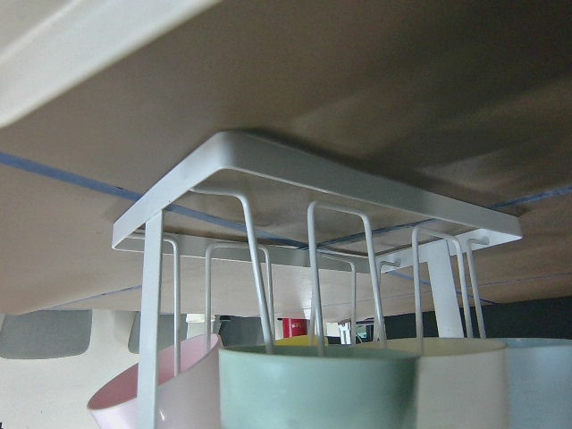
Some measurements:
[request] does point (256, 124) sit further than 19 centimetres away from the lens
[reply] No.
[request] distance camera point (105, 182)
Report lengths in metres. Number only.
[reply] 0.185
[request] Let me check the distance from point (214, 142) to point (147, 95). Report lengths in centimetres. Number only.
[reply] 2.9
